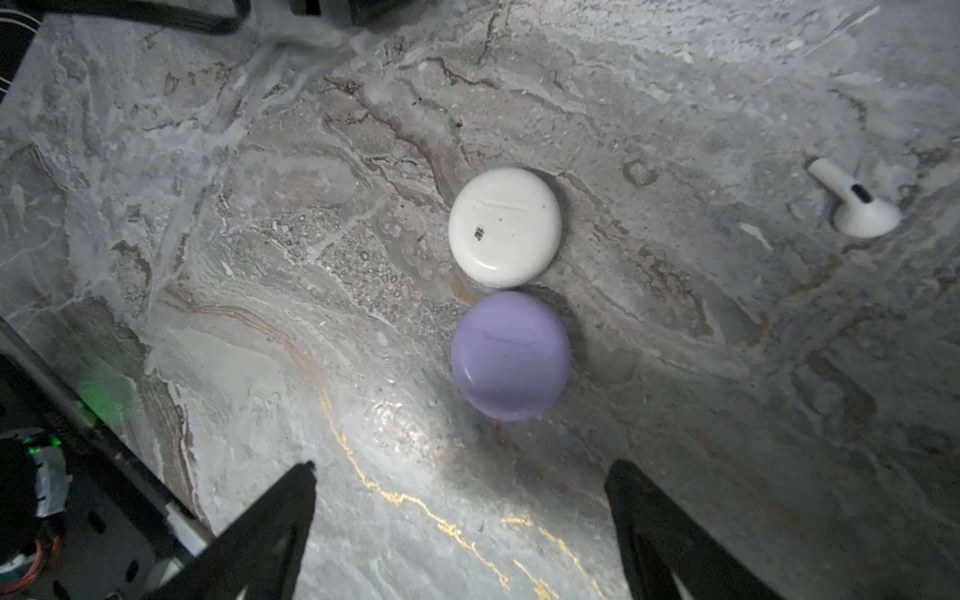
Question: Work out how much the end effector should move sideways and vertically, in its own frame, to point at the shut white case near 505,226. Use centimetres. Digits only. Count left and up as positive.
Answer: -2.0, 4.7

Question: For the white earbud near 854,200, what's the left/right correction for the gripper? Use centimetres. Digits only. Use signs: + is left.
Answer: -14.1

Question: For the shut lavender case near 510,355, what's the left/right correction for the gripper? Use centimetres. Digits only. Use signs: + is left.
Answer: -2.0

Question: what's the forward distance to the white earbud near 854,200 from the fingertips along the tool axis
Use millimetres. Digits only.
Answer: 56

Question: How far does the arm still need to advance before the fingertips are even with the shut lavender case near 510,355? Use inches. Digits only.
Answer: 1.8

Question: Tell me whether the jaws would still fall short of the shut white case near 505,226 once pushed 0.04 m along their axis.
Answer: Yes.

